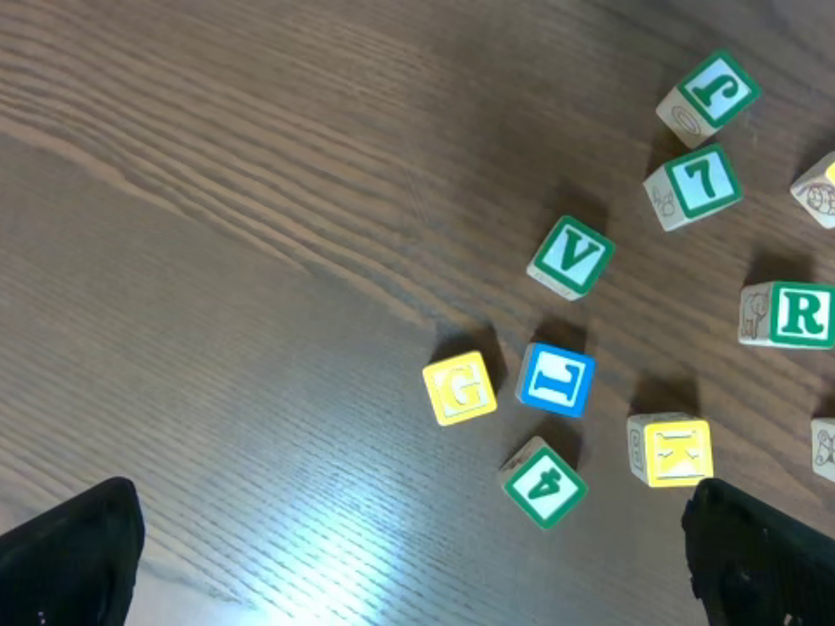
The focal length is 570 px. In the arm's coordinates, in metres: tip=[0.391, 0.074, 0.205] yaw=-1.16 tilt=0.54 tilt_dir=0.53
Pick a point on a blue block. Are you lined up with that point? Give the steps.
Blue block: at (555, 374)
Where the gripper would land: (430, 411)
Gap right in the picture: about 0.060 m
Gap up in the picture: about 0.018 m
Picture right, in the arm's axes = (cos(yaw), sin(yaw)) = (cos(-1.16), sin(-1.16)) = (0.399, -0.917)
Picture up, in the arm's axes = (-sin(yaw), cos(yaw)) = (0.917, 0.399)
Move = gap right * picture right + gap up * picture up = 0.060 * (0.399, -0.917) + 0.018 * (0.917, 0.399) = (0.040, -0.048) m
New position = tip + move = (0.391, 0.074) + (0.040, -0.048) = (0.431, 0.026) m
Length of the move = sqrt(0.040^2 + (-0.048)^2) = 0.062 m
Lined up (within 0.02 m)? 0.062 >= 0.02, so no
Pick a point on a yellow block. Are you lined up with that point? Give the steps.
Yellow block: at (456, 376)
Where the gripper would land: (430, 411)
Gap right in the picture: about 0.013 m
Gap up in the picture: about 0.017 m
Picture right, in the arm's axes = (cos(yaw), sin(yaw)) = (cos(-1.16), sin(-1.16)) = (0.399, -0.917)
Picture up, in the arm's axes = (-sin(yaw), cos(yaw)) = (0.917, 0.399)
Move = gap right * picture right + gap up * picture up = 0.013 * (0.399, -0.917) + 0.017 * (0.917, 0.399) = (0.021, -0.005) m
New position = tip + move = (0.391, 0.074) + (0.021, -0.005) = (0.412, 0.069) m
Length of the move = sqrt(0.021^2 + (-0.005)^2) = 0.022 m
Lined up (within 0.02 m)? 0.022 >= 0.02, so no
